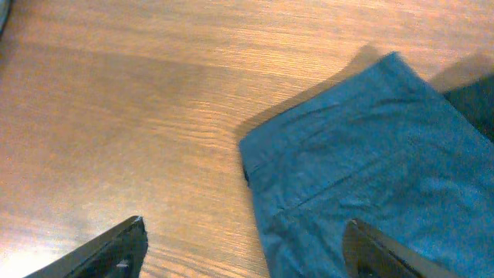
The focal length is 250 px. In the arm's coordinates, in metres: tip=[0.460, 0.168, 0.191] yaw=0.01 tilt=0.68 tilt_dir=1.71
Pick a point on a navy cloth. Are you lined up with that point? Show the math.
Navy cloth: at (373, 154)
Where the gripper would land if lowered straight down: (263, 211)
Error right in the image ≈ 0.118 m
Error up in the image ≈ 0.059 m
Image right, in the arm's axes = (cos(yaw), sin(yaw)) = (cos(0.01), sin(0.01)) = (1.000, 0.010)
Image up, in the arm's axes = (-sin(yaw), cos(yaw)) = (-0.010, 1.000)
Move = error right × image right + error up × image up = 0.118 × (1.000, 0.010) + 0.059 × (-0.010, 1.000) = (0.117, 0.060) m
New position = tip + move = (0.460, 0.168) + (0.117, 0.060) = (0.577, 0.228) m
Length of the move = √(0.117² + 0.060²) = 0.131 m
Lined up (within 0.02 m)? 0.131 ≥ 0.02, so no
